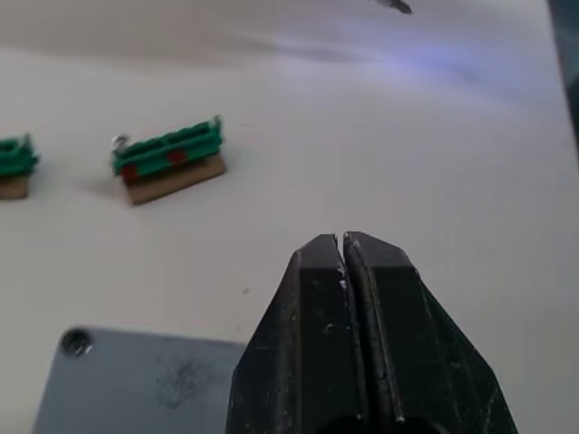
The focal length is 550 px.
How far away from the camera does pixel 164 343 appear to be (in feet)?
0.46

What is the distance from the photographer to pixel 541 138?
0.28m

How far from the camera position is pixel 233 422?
0.208 ft

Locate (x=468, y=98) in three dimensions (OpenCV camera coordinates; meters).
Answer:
(0.096, -0.064, 0.289)

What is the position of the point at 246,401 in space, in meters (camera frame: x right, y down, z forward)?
(-0.005, 0.022, 0.065)

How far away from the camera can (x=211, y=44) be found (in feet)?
0.94

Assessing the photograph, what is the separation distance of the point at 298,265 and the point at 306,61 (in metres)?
0.22

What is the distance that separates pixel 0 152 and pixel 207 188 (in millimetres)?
84

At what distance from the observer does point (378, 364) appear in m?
0.06

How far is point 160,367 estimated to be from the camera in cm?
13.7

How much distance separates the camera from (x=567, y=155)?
278 millimetres

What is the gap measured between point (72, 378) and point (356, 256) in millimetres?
87

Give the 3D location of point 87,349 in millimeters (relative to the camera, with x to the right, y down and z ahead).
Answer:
(-51, 33, 137)

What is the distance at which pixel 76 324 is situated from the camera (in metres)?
0.20

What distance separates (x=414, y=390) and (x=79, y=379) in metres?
0.10

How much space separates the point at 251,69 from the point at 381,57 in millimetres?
73

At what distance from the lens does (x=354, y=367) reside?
0.06 metres

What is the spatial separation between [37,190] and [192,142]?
2.69 inches
